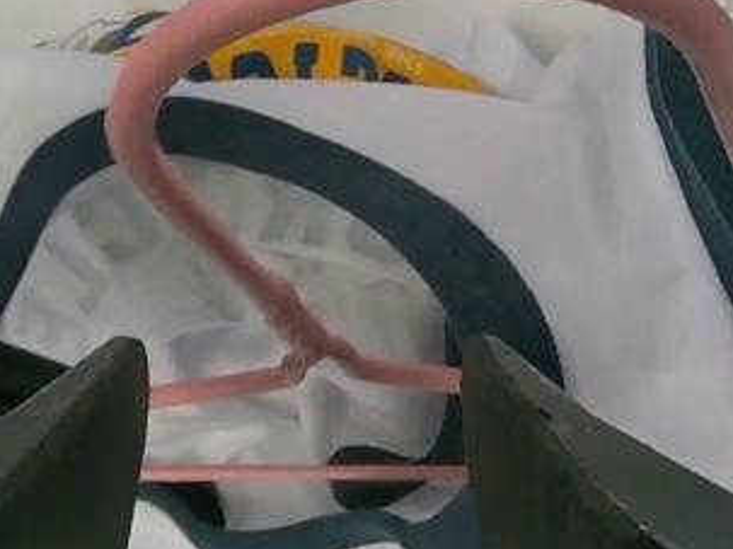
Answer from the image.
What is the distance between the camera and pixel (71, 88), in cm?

approximately 27.3 cm

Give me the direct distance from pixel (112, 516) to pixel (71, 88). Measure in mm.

approximately 180 mm

